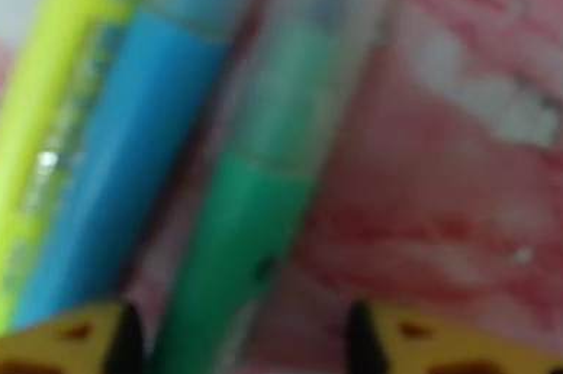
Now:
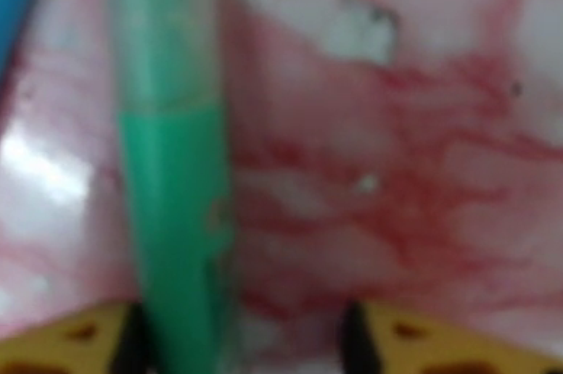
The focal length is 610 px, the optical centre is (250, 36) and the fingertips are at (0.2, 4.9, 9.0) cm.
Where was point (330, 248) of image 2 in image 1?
[482, 314]
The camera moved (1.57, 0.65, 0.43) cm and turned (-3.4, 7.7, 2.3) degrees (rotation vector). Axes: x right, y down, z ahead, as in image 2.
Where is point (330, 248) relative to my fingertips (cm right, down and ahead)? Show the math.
In image 1: (482, 314)
Lens distortion: too large to triangulate
Depth ~ 9.1 cm
Right of the camera ~ 1.3 cm
Down from the camera ~ 3.3 cm
Offset = (right, down, depth) - fingertips = (1.3, 3.3, 9.1) - (0.2, 4.9, 9.0) = (1.1, -1.6, 0.1) cm
Would closing now pinch that exact spot? maybe
